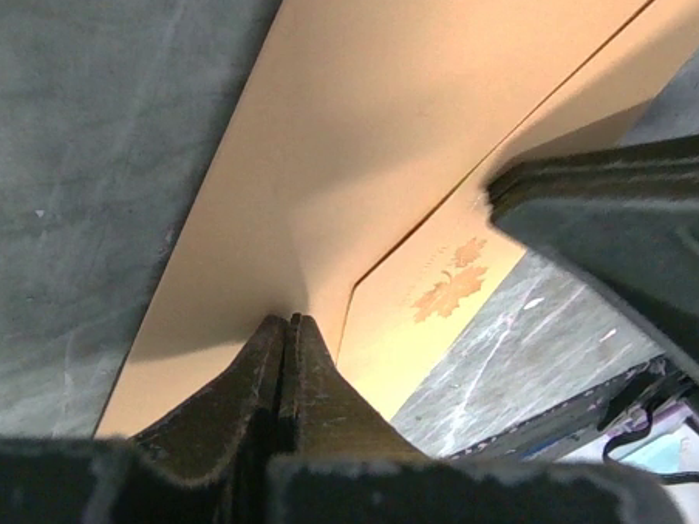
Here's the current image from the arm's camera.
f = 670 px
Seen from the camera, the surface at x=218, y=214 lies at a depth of 11.3 centimeters.
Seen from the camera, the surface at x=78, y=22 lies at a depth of 7.6 centimeters.
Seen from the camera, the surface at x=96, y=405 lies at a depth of 14.0 centimeters.
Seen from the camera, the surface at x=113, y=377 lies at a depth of 13.5 centimeters.
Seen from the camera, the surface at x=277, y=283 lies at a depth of 13.8 centimeters.
